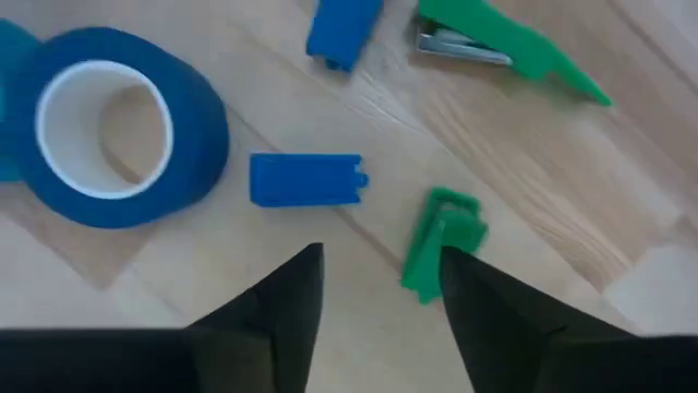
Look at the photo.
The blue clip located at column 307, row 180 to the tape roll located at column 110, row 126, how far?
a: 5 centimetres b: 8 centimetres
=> b
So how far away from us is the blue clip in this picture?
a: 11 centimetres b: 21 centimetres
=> a
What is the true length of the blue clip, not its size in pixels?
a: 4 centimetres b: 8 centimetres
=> a
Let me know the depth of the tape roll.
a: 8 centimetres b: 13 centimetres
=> b
